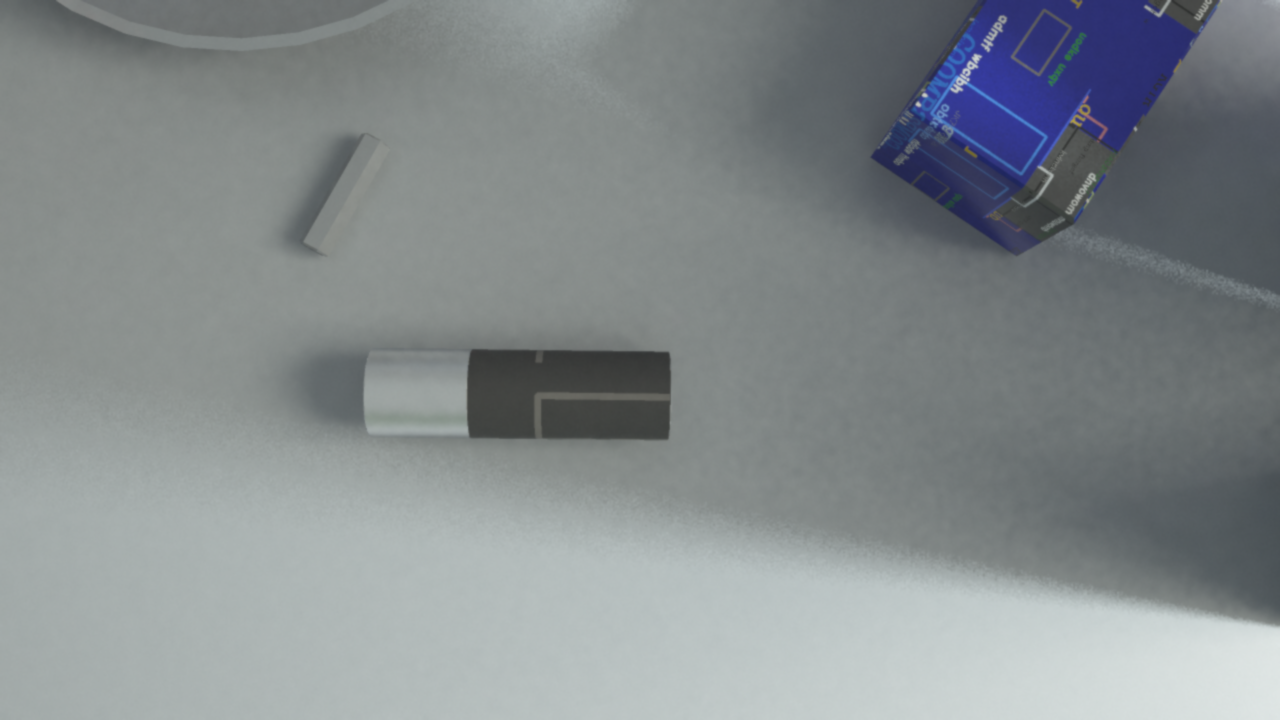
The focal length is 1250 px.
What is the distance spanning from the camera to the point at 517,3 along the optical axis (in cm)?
31.4

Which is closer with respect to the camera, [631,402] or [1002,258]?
[631,402]

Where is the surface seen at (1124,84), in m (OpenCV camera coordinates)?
(0.106, -0.060, 0.274)

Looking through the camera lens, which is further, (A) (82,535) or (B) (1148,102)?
(A) (82,535)

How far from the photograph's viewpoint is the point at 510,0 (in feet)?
1.029

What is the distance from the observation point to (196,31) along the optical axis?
288 millimetres

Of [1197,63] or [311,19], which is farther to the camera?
[1197,63]

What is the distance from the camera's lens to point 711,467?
0.303 meters

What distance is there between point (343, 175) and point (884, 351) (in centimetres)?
13.8

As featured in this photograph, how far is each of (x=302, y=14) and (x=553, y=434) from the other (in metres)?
0.115

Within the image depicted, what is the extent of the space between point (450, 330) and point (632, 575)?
0.243ft

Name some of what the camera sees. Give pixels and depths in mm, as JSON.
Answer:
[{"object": "battery", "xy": [517, 394], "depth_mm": 283}]

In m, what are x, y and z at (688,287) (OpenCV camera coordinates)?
(0.012, -0.018, 0.307)

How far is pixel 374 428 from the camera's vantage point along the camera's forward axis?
0.286 m

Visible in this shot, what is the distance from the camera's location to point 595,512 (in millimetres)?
301

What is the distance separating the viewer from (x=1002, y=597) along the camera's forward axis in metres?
0.302

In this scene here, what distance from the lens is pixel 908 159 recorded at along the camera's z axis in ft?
0.973
